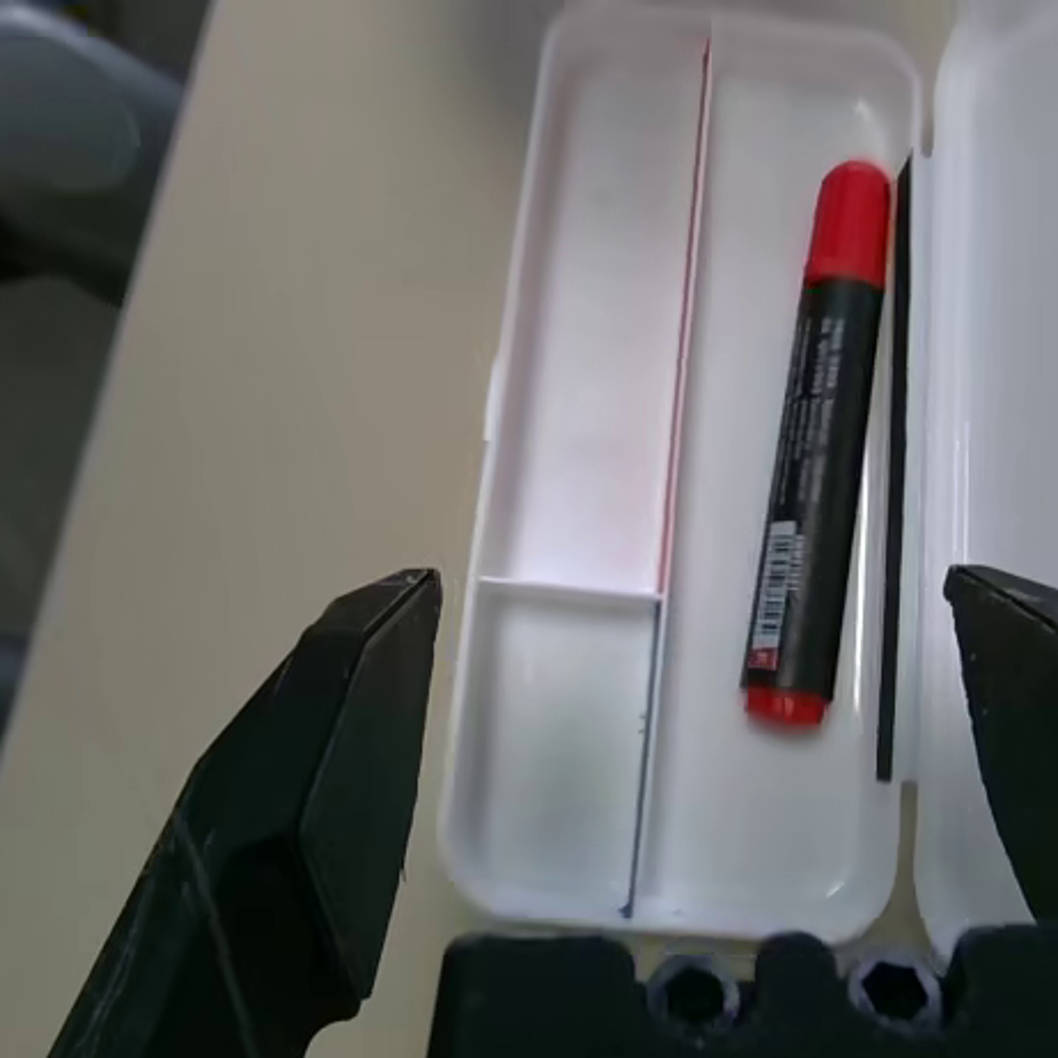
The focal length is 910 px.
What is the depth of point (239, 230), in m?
0.212
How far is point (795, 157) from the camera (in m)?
0.221
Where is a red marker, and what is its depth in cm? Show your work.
Location: (815, 460)
Edge pixels: (783, 725), (854, 160)
Size in the image = sqrt((854 - 783)**2 + (725 - 160)**2) = 569 px
True size ~ 12.6 cm
Distance = focal length * true size / size in the image = 910 * 12.6 / 569 = 20.2 cm
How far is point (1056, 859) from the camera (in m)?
0.095
